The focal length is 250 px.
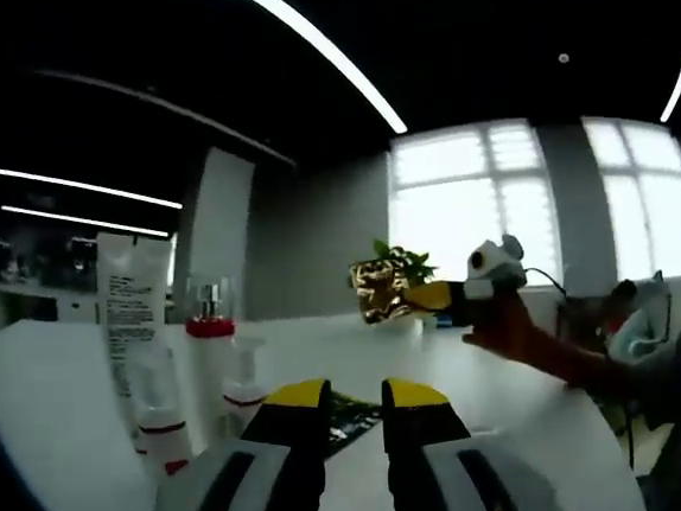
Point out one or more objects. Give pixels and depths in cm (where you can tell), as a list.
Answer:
- white tabletop [65,404]
- tall white tube [132,304]
- red band [210,329]
- shiny gold packet [379,287]: 22.9 cm

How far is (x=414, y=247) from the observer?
2.525 m

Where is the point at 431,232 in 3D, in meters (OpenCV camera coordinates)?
(0.918, -0.233, 2.434)

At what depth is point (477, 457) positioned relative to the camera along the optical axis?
0.041 meters

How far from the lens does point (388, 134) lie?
9.341 feet

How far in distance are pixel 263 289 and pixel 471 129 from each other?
133.63 inches

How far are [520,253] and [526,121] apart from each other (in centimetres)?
280.3

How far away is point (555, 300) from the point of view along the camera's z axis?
1563 millimetres

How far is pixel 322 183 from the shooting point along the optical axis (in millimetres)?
3235

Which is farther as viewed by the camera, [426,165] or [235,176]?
[235,176]

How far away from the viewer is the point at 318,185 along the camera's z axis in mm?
3264

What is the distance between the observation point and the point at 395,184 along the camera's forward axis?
9.007 ft

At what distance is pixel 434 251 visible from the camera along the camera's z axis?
2391 millimetres

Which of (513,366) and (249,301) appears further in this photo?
(249,301)

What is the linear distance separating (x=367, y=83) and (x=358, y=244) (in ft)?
5.561

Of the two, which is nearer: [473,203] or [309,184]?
[473,203]

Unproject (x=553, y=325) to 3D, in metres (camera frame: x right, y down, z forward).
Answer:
(1.845, 0.592, 1.538)

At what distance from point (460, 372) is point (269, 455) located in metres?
0.444
